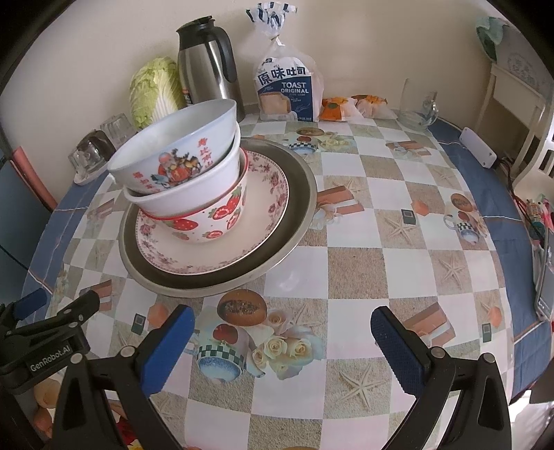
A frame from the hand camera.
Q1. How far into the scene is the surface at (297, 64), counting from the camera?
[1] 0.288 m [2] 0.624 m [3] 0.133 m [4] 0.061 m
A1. [1] 0.288 m

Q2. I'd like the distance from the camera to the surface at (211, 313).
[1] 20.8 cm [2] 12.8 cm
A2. [1] 20.8 cm

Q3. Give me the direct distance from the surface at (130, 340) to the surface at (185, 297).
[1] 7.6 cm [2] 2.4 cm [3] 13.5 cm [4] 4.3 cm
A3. [3] 13.5 cm

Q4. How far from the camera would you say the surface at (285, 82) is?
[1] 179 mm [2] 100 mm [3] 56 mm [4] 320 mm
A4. [4] 320 mm

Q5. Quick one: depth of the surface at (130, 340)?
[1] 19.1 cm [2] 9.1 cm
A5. [1] 19.1 cm

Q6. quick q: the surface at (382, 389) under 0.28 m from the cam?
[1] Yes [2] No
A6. [1] Yes

